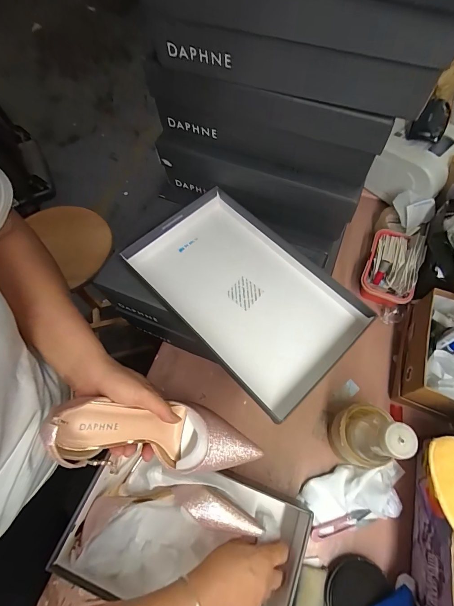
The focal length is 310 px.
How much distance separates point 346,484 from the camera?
1.558ft

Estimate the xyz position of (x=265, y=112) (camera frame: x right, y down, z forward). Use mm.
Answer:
(47, -227, 366)

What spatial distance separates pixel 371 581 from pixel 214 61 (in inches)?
27.17

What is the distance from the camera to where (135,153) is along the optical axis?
1738mm

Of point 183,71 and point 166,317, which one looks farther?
point 166,317

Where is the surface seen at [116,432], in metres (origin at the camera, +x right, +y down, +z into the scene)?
(-0.123, 0.147, 0.366)

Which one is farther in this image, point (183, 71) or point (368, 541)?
point (368, 541)

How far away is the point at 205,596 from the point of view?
351 mm

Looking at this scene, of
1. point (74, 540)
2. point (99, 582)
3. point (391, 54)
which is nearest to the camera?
point (391, 54)

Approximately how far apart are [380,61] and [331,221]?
7.52 inches

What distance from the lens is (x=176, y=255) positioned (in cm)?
47.2

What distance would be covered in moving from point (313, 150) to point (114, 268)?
12.44 inches

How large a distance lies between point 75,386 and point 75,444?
6.2 centimetres

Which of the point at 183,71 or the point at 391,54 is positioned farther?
the point at 183,71

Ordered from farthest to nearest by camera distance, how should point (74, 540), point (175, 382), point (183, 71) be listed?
point (175, 382) → point (74, 540) → point (183, 71)

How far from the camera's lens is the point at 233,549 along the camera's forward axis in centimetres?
40.1

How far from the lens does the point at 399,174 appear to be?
2.165ft

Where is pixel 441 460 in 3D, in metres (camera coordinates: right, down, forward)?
(0.267, 0.194, 0.367)

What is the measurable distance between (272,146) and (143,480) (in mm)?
521

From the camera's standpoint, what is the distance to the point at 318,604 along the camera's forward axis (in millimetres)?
430

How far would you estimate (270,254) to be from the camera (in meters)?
0.471

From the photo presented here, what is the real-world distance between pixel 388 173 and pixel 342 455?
0.596m

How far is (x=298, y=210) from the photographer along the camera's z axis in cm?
45.0
